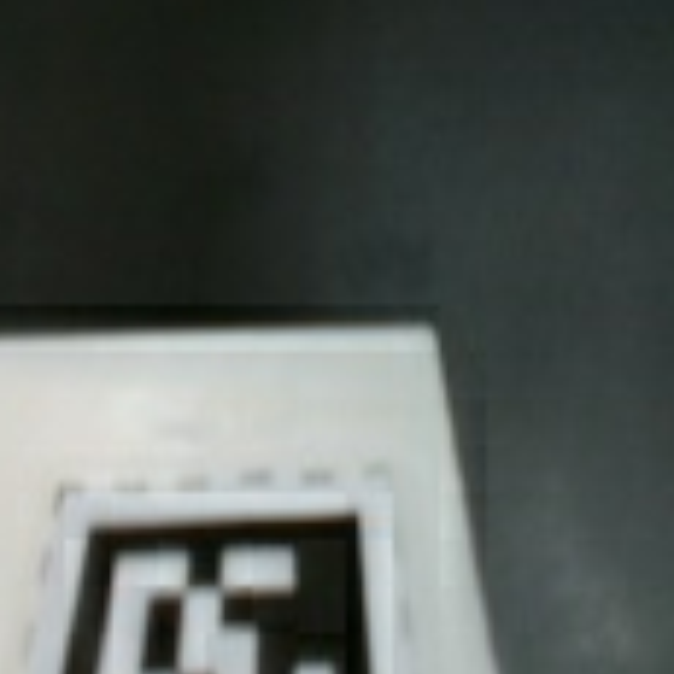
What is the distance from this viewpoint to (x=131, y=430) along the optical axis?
4.04 inches

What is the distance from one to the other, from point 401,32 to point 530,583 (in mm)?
54

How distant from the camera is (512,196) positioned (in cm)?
13.9

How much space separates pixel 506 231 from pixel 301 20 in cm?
3.6

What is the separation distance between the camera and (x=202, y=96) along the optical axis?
0.134 metres

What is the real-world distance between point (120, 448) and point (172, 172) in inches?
1.57

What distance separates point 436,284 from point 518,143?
17mm

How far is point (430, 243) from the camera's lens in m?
0.139

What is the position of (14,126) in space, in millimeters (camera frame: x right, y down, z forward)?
(-47, -17, 133)

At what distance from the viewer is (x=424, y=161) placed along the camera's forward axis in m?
0.137

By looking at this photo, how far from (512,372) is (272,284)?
0.124ft

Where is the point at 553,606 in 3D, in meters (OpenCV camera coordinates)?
(0.035, 0.024, 0.151)

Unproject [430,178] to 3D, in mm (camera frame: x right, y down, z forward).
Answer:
(14, -13, 138)

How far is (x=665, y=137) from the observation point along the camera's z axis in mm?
138

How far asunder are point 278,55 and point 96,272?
0.033 meters

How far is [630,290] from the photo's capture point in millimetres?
142

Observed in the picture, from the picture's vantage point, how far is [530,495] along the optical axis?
0.483 ft

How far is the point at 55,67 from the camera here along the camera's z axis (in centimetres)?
13.2
